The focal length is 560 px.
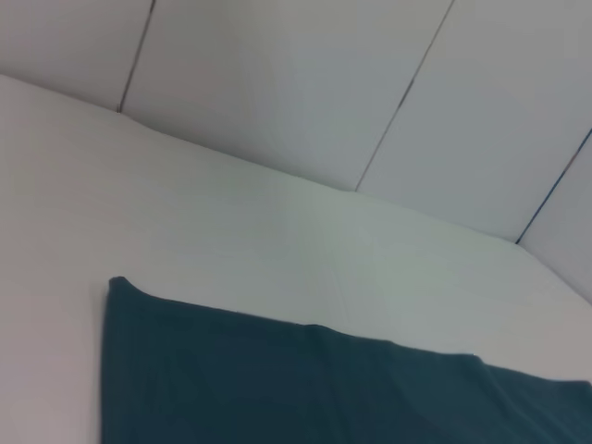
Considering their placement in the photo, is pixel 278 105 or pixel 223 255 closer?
pixel 223 255

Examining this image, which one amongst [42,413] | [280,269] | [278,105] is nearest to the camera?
[42,413]

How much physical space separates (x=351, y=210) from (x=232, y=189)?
209mm

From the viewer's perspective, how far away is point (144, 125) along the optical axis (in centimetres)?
79.9

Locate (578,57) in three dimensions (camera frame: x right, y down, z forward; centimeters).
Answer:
(46.6, -27.2, 91.9)

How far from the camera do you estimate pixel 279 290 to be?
0.53 metres

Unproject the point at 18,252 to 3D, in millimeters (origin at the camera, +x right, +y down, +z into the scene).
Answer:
(-201, 20, 421)

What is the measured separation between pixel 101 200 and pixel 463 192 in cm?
66.5

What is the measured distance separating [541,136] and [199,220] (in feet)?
2.19

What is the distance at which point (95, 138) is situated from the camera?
26.64 inches

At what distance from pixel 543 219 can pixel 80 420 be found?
95.0 centimetres

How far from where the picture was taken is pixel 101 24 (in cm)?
72.3

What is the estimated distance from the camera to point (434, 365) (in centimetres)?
52.6

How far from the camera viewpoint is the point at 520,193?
3.379ft

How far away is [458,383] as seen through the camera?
0.52 meters

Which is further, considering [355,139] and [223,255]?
[355,139]

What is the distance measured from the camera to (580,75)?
936mm

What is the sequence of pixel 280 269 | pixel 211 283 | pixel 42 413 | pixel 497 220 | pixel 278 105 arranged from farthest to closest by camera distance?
pixel 497 220
pixel 278 105
pixel 280 269
pixel 211 283
pixel 42 413

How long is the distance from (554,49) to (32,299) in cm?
85.0

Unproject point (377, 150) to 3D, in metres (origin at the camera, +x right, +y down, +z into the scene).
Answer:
(0.142, -0.122, 0.909)

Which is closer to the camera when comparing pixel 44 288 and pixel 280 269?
pixel 44 288

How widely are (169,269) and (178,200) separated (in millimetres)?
151

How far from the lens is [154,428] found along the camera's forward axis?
0.33 metres
